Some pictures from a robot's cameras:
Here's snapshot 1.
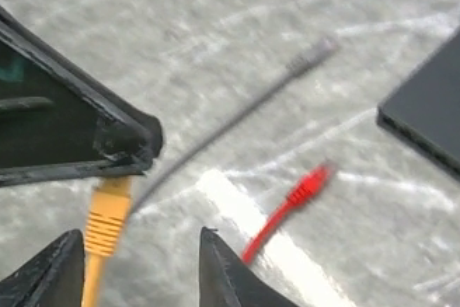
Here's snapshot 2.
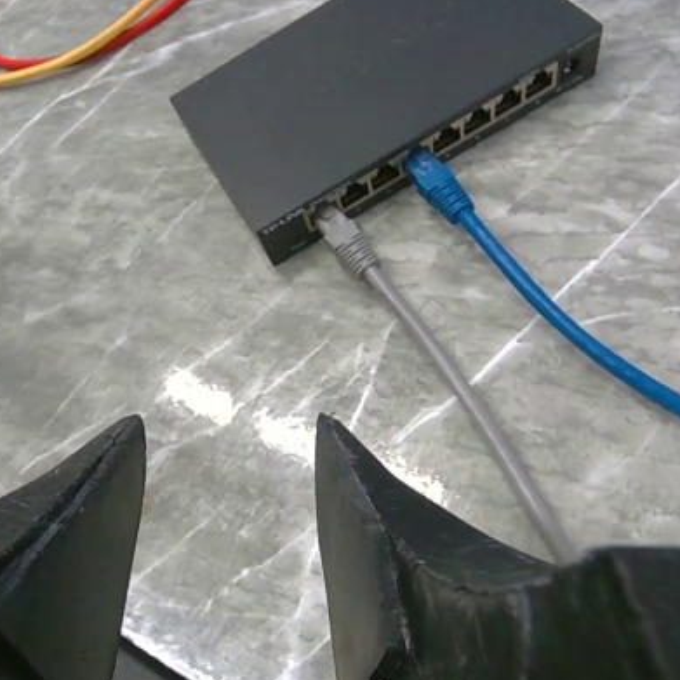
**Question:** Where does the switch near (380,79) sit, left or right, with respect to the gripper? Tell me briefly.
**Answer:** From what I can see, right.

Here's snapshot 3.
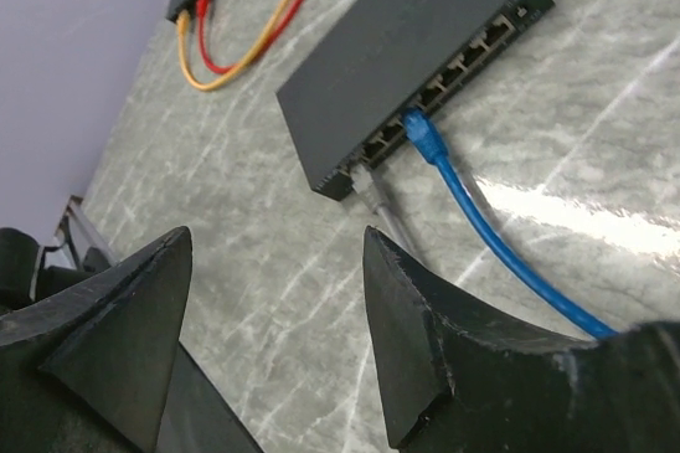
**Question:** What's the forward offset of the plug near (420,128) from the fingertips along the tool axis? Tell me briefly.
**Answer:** About 10.3 centimeters, forward only.

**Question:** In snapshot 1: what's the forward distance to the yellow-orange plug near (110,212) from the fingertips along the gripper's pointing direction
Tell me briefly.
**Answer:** 2.7 centimeters forward.

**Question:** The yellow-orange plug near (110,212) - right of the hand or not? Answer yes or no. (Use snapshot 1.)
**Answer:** no

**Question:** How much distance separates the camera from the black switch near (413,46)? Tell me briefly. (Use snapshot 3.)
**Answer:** Close to 26.7 centimeters.

